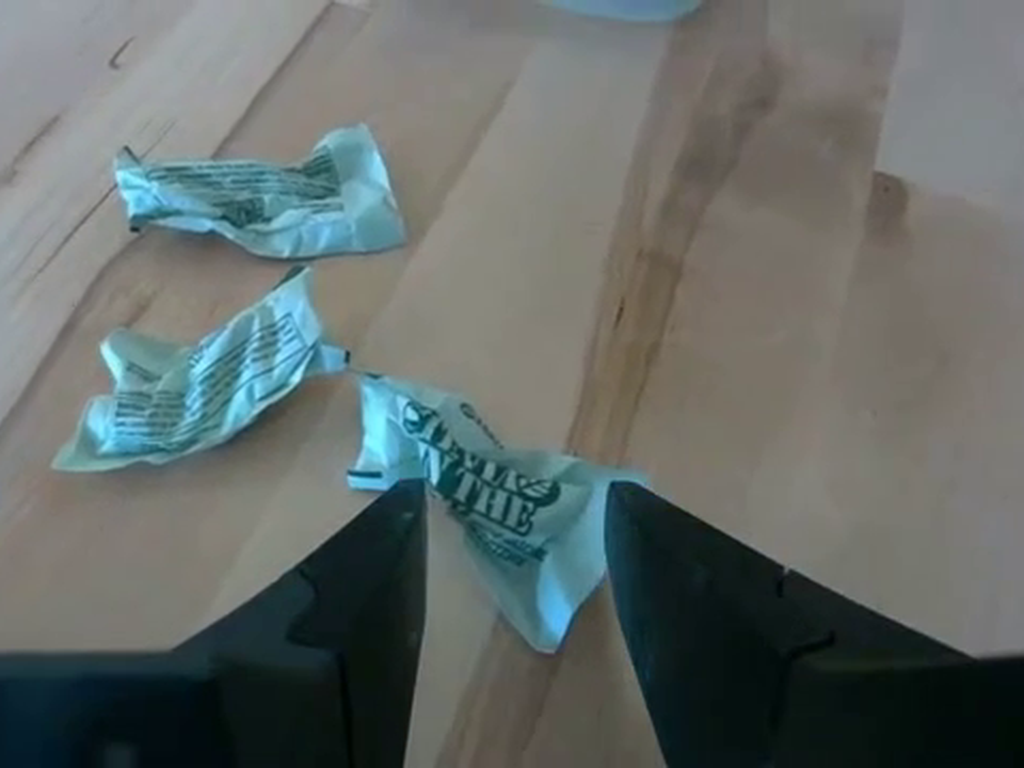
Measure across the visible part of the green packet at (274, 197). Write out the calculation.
Actual size ≈ 5.3 cm
Endpoints: (128, 213), (389, 185)
Size in the image = √((389 - 128)² + (213 - 185)²) = 262 px
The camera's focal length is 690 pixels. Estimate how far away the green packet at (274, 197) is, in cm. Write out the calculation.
Depth = focal length · actual size / size in the image = 690 · 5.3 / 262 = 14.0 cm
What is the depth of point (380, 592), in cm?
7.0
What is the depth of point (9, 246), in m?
0.144
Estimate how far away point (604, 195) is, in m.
0.155
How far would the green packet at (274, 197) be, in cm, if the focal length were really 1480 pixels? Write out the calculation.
Depth = focal length · actual size / size in the image = 1480 · 5.3 / 262 = 29.9 cm
